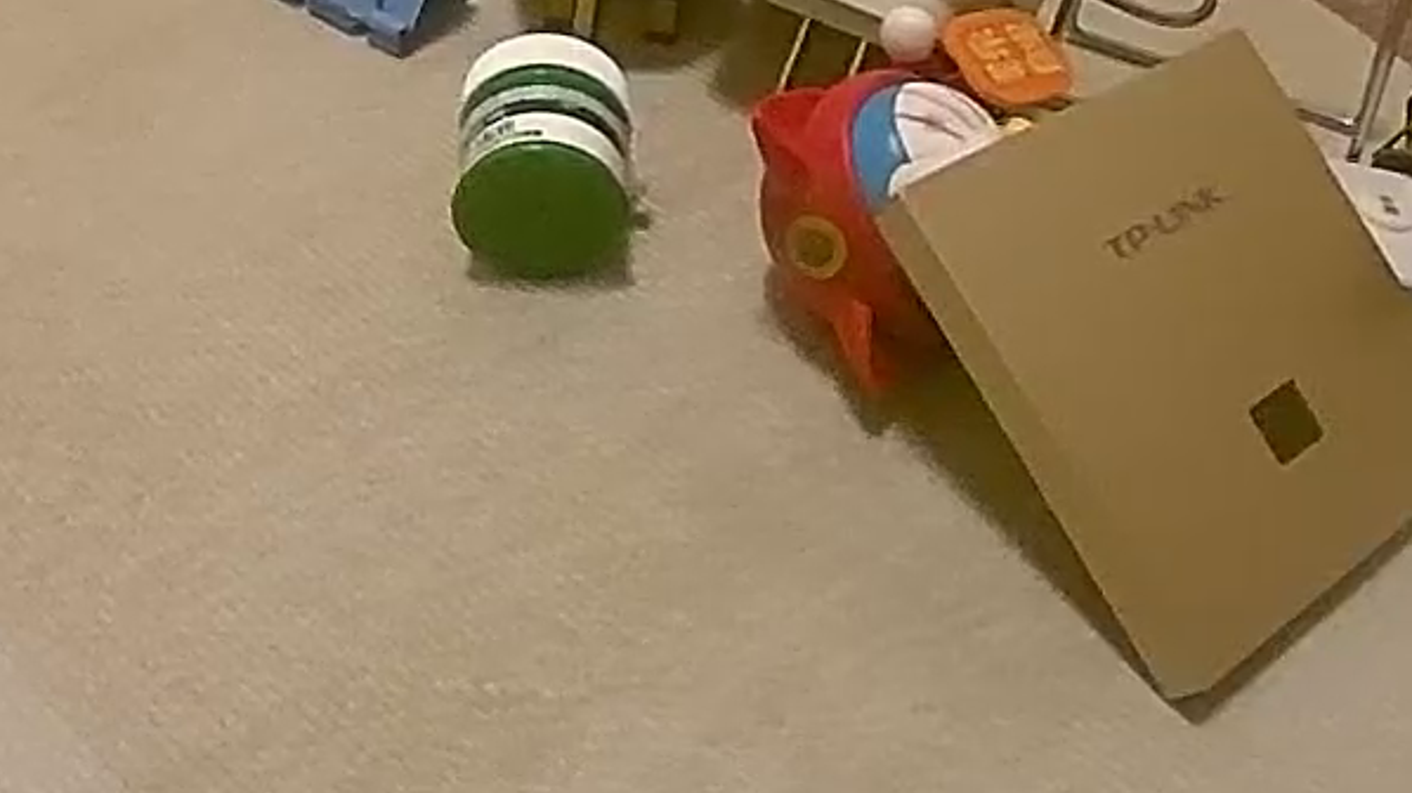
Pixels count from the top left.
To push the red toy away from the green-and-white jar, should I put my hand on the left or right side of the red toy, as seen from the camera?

Left.

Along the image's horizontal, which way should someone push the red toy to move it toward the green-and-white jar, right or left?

Left.

